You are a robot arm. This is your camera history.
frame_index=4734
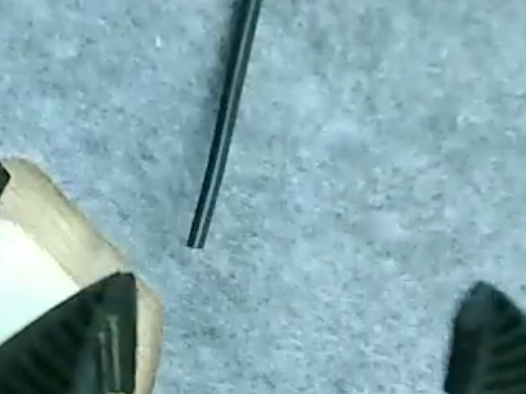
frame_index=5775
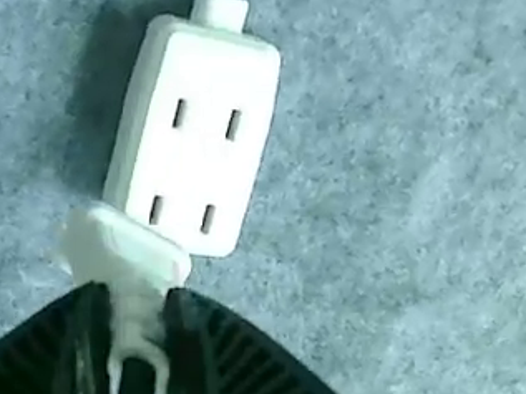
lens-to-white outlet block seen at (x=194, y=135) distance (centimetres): 15.9
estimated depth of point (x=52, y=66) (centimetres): 16.2
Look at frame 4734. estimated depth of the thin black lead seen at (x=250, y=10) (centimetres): 15.7
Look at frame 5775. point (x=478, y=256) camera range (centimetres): 21.6
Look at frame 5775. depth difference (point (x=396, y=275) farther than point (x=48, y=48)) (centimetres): 5.1
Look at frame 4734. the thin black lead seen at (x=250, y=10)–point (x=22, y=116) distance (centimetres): 5.8
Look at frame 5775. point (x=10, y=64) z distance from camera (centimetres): 15.8
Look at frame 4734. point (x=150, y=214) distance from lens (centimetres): 18.3
